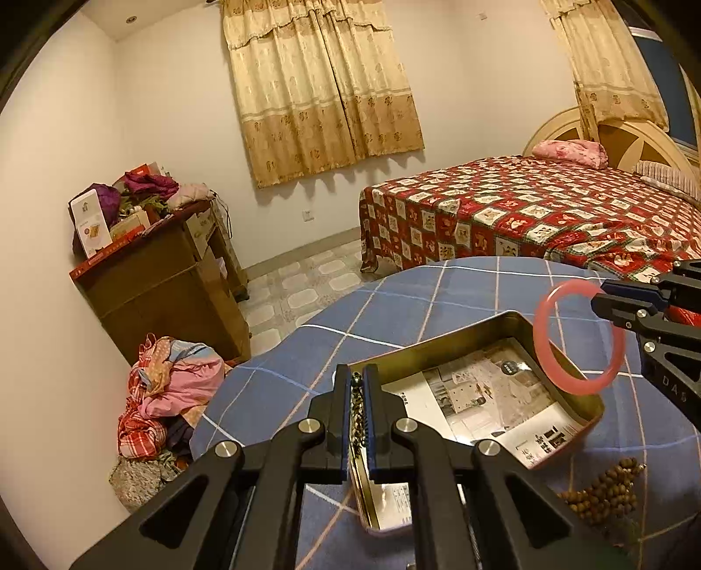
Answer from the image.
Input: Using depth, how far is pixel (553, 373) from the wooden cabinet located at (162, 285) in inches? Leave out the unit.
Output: 45.4
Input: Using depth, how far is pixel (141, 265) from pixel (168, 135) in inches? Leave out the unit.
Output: 54.8
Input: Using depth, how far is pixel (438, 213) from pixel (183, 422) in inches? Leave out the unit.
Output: 45.3
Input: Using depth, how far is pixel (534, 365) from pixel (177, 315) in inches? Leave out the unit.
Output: 45.7
